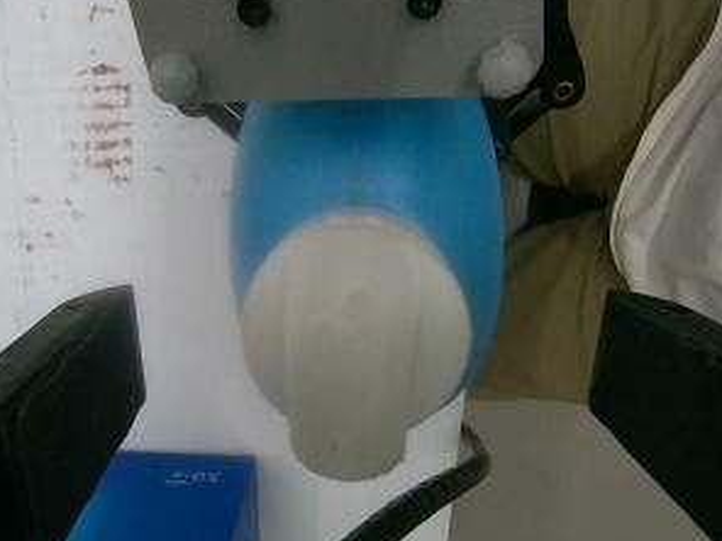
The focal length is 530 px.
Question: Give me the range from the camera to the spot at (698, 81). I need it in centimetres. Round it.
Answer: 40 cm.

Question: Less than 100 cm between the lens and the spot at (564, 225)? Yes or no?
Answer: Yes.

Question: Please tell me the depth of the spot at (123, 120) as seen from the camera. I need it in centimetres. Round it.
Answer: 32 cm.

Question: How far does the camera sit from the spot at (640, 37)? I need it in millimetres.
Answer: 410 mm.

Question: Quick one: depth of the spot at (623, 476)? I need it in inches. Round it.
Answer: 45 in.

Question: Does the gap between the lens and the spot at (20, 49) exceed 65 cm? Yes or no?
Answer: No.

